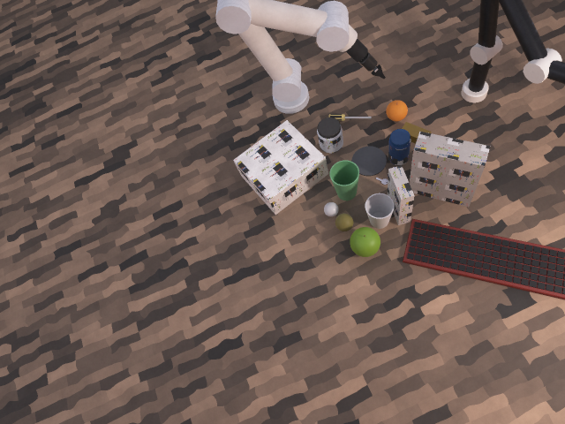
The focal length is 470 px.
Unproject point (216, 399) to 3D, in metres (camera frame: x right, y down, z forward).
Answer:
(-0.170, 0.486, 1.210)

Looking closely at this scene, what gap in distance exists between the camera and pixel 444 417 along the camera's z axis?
43.29 inches

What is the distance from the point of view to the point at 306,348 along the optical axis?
48.23 inches

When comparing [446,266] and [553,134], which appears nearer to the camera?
[446,266]

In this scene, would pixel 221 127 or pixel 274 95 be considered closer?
pixel 274 95

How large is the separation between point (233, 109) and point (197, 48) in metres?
0.352

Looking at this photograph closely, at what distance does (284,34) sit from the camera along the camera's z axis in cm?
172.8

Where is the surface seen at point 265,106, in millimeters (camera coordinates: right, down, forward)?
(-59, -361, 1599)

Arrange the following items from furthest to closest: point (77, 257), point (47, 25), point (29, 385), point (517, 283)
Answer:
1. point (47, 25)
2. point (77, 257)
3. point (29, 385)
4. point (517, 283)

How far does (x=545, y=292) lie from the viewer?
1165 mm

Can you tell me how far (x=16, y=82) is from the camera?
1883mm

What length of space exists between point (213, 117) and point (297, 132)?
14.27 inches

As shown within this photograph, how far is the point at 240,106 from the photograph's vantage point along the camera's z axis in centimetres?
161.9

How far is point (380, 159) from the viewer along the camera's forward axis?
1.424 metres

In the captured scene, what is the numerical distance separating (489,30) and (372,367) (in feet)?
3.039

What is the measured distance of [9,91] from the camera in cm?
186.8

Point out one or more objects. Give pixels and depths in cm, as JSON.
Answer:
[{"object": "jar", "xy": [330, 135], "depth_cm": 138.7}, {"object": "cup", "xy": [345, 177], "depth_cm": 138.0}, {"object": "ball", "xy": [343, 222], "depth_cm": 130.7}, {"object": "box", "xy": [400, 194], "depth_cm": 118.7}]

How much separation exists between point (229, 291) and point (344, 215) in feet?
1.281
